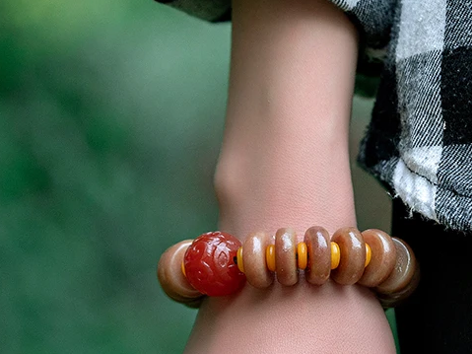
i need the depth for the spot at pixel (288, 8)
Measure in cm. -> Approximately 46.9 centimeters.
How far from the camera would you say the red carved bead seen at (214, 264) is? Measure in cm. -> Approximately 46.5 centimeters.
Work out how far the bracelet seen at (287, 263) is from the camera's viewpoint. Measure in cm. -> Approximately 44.6 centimeters.
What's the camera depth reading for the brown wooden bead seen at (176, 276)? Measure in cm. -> Approximately 49.1 centimeters.
